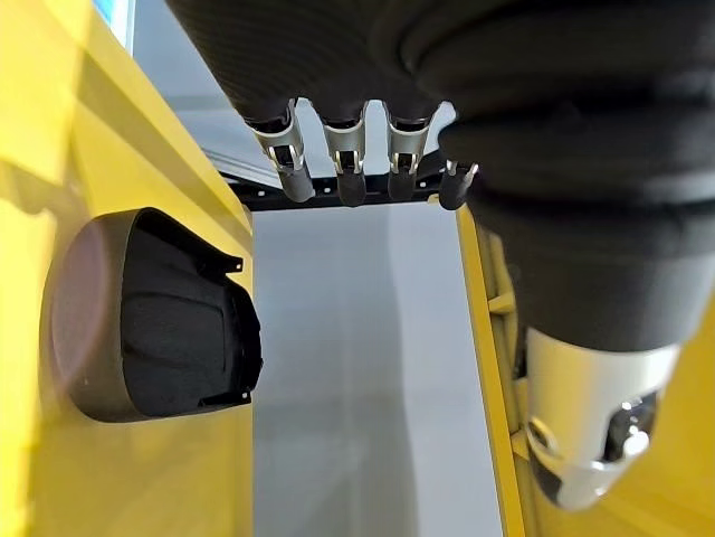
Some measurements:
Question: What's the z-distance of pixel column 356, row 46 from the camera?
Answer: about 70 mm

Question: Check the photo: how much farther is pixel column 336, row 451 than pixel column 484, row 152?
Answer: about 551 mm

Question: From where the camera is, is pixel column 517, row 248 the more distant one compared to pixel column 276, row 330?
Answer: no

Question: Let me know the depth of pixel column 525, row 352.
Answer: about 71 mm

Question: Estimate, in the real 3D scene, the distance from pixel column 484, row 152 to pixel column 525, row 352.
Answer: about 40 mm

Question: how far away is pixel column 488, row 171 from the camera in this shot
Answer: about 62 mm

